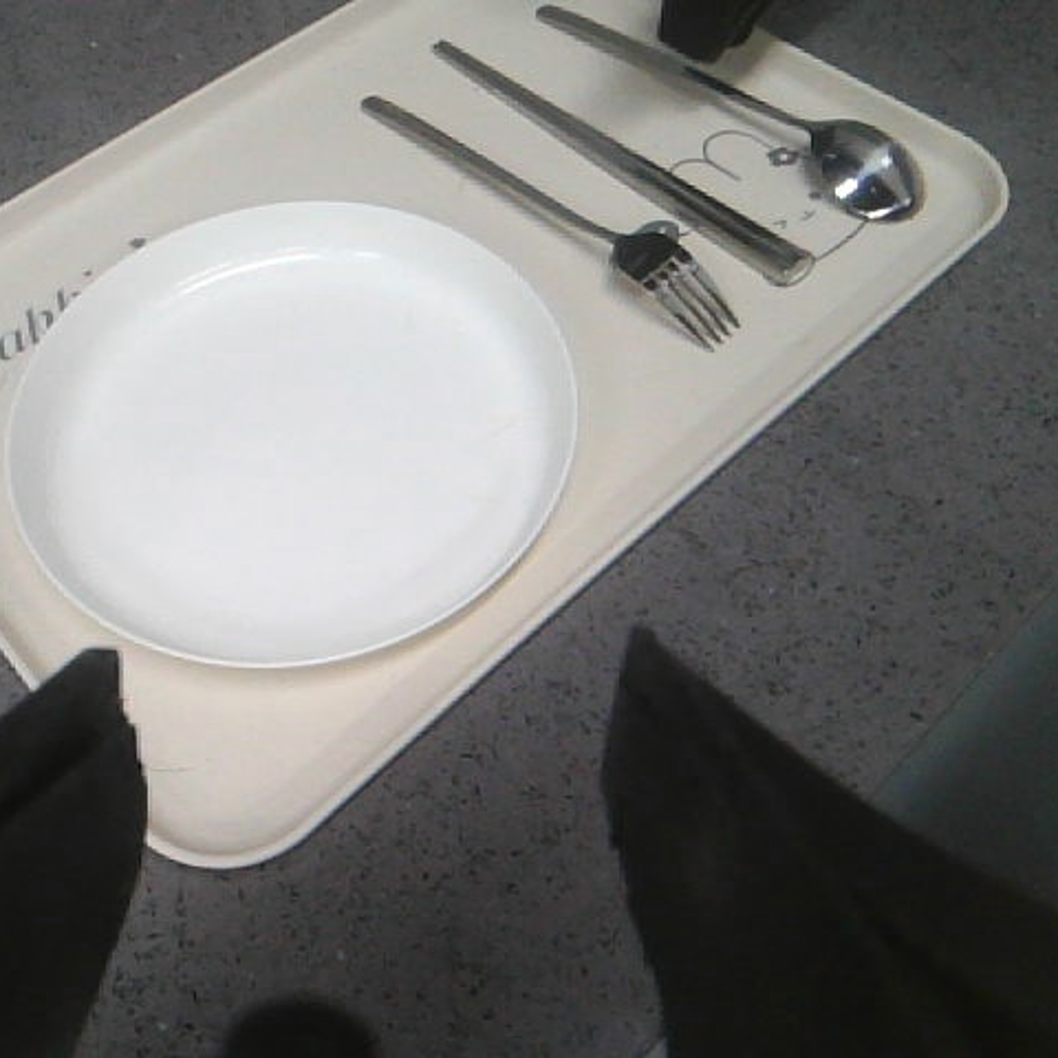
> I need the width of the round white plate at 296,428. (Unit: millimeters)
~182mm.
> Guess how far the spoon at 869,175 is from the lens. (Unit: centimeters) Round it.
~41cm.
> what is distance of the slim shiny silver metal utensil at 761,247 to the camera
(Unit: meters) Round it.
~0.39m.
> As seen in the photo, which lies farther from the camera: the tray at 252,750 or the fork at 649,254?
The fork.
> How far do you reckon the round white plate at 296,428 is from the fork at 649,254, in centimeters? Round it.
~14cm.
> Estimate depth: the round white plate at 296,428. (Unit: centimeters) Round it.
~36cm.
